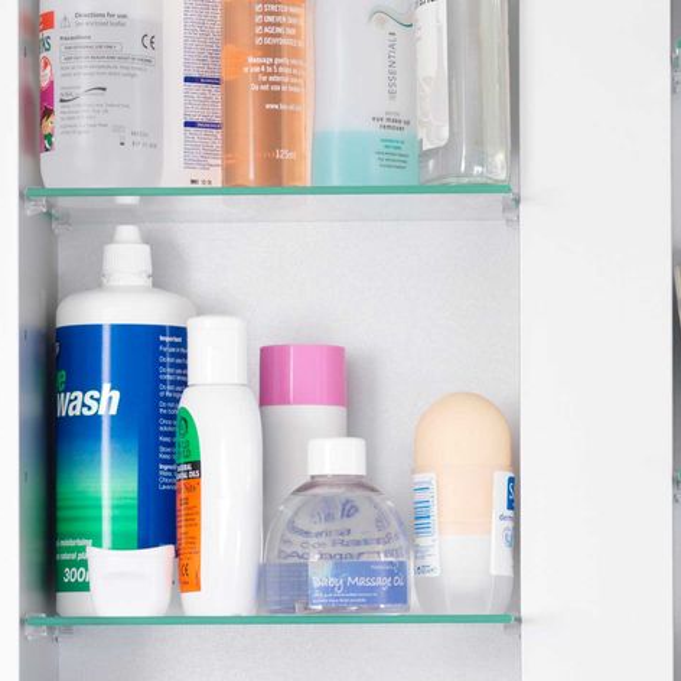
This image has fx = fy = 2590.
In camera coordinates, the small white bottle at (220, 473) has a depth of 117.4 centimeters.
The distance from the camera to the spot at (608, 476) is 116.6 centimeters.
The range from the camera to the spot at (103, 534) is 118.2 centimeters.
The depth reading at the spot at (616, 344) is 116.9 centimeters.
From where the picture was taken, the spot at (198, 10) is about 120.3 centimeters away.
